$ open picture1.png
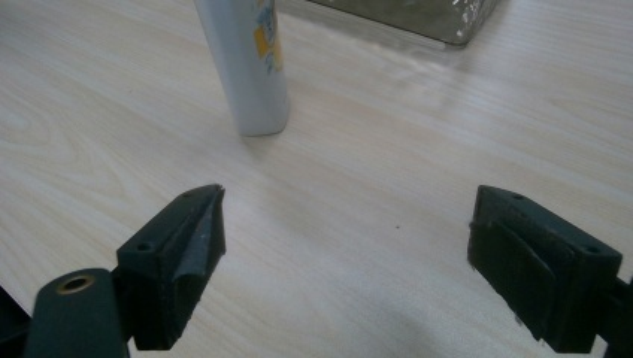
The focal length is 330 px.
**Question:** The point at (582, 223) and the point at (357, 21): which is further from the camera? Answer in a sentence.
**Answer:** The point at (357, 21) is deeper.

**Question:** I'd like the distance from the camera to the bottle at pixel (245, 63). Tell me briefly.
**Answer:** 6.0 in, roughly.

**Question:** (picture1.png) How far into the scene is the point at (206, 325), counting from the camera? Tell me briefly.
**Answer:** Around 5.4 in.

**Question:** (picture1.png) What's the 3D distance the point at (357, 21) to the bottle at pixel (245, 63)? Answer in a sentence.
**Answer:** It comes to 6.1 in.

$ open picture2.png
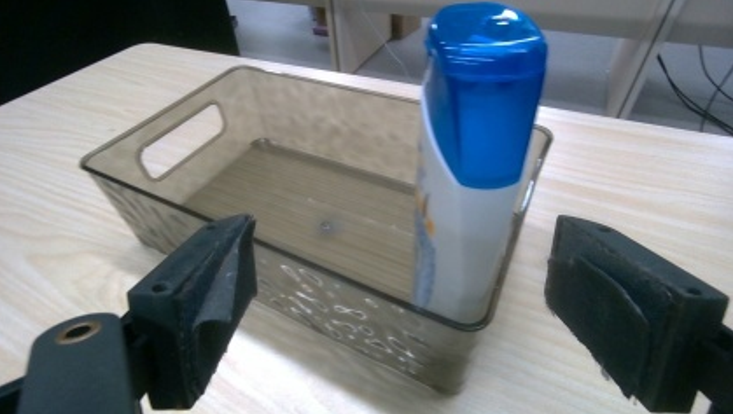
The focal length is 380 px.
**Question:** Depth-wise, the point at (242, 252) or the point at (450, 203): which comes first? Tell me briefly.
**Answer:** Going with the point at (242, 252).

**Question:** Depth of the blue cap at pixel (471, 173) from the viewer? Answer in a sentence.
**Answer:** I'd estimate 4.5 in.

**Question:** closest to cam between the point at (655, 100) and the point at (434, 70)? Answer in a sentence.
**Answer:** Pretty sure it's the point at (434, 70).

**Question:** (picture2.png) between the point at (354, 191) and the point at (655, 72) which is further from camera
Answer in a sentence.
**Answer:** The point at (655, 72) is further away.

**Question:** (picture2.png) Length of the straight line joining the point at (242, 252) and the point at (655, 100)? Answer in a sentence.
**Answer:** My estimate is 85.1 in.

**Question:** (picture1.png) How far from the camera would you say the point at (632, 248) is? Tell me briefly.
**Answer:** Roughly 5.8 in.

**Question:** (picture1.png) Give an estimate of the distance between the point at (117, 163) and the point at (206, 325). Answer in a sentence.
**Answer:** It's about 4.5 in.

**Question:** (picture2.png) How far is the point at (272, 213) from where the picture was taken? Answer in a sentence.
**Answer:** It's roughly 12.1 in from the lens.

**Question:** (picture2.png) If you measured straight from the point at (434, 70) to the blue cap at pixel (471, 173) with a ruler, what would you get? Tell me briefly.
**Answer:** Approximately 1.3 in.

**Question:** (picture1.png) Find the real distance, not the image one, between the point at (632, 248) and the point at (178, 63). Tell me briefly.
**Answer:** Roughly 11.6 in in a straight line.

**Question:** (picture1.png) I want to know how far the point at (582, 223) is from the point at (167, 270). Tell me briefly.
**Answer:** Around 7.2 in, point to point.

